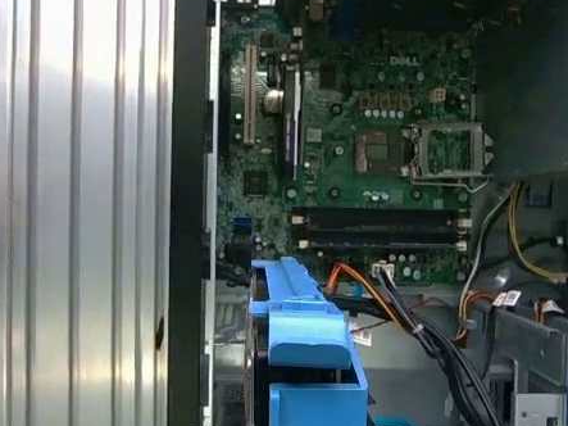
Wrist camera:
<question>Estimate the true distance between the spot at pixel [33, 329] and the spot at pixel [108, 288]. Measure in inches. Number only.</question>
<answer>3.2</answer>
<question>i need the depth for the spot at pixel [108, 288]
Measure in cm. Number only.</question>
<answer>46.5</answer>
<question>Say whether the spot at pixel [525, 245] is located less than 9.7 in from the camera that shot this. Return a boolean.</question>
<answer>false</answer>
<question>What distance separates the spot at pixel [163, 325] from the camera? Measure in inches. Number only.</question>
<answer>18.4</answer>
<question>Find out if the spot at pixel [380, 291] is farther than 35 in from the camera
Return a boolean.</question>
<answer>false</answer>
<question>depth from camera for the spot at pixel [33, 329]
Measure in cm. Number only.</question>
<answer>46.4</answer>
